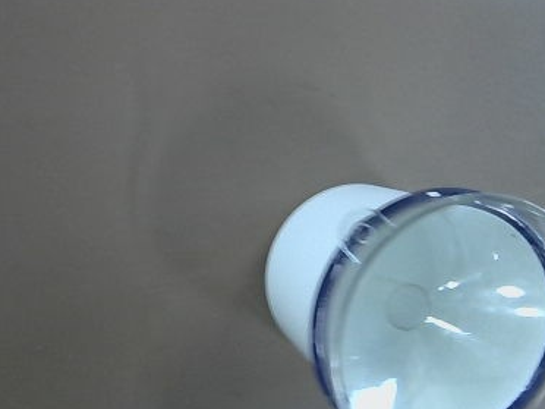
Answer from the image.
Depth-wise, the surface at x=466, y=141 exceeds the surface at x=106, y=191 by 53mm.
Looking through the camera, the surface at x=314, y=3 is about 361mm away.
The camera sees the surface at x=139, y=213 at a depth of 347mm.
